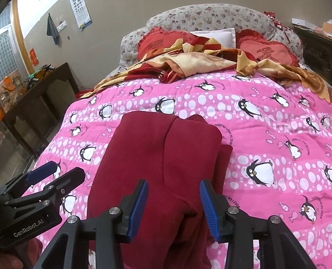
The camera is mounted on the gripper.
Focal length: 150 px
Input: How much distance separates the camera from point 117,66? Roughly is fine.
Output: Its depth is about 132 cm.
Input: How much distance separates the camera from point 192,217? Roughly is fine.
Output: Its depth is about 12 cm.
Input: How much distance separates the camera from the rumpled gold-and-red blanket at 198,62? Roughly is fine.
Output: Its depth is about 37 cm.
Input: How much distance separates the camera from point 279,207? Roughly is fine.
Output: Its depth is about 15 cm.
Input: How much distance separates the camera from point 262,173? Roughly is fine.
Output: Its depth is about 19 cm.
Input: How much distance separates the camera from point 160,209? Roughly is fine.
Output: Its depth is about 13 cm.
